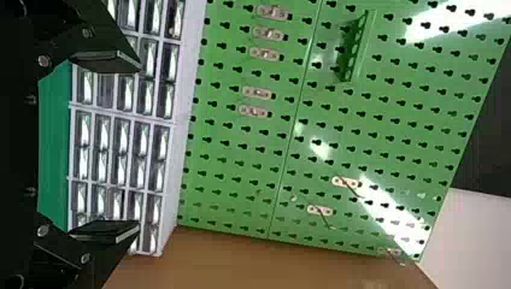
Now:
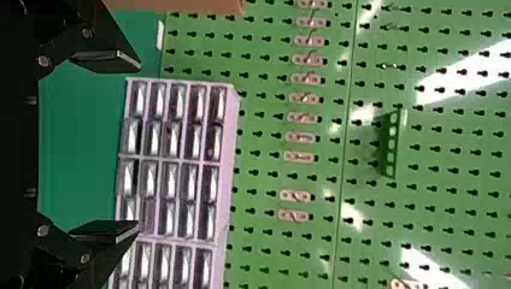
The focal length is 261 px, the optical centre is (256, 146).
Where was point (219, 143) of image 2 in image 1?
[181, 19]
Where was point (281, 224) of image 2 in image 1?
[241, 119]
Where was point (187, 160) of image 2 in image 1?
[146, 35]
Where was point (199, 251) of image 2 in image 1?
[157, 127]
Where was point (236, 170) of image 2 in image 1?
[201, 61]
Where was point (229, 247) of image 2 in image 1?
[190, 136]
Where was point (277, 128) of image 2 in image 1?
[246, 21]
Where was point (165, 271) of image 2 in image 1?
[124, 142]
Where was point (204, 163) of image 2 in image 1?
[164, 40]
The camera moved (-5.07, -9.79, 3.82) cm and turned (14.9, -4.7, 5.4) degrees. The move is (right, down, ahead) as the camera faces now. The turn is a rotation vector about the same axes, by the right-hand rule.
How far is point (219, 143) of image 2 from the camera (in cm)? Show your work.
Same point in image 1: (181, 19)
Lens distortion: small
Without the rotation = (181, 19) rotated by (-14.9, 4.7, -5.4) degrees = (201, 102)
Shift in y = 102 - 143 = -41 px
Pixels from centre = 102 - 146 = -44 px
Depth = (focal length × move down - pixels from centre × move ahead) / shift = (261 × (-9.79) - (-44) × 3.82) / (-41) = (-2555.19 - (-168.08)) / (-41) = -2387.11 / (-41) = 58.2 cm
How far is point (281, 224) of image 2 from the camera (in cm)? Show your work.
Same point in image 1: (241, 119)
Lens distortion: small
Without the rotation = (241, 119) rotated by (-14.9, 4.7, -5.4) degrees = (263, 188)
Shift in y = 188 - 224 = -36 px
Pixels from centre = 188 - 146 = 42 px
Depth = (focal length × move down - pixels from centre × move ahead) / shift = (261 × (-9.79) - 42 × 3.82) / (-36) = (-2555.19 - 160.44) / (-36) = -2715.63 / (-36) = 75.4 cm
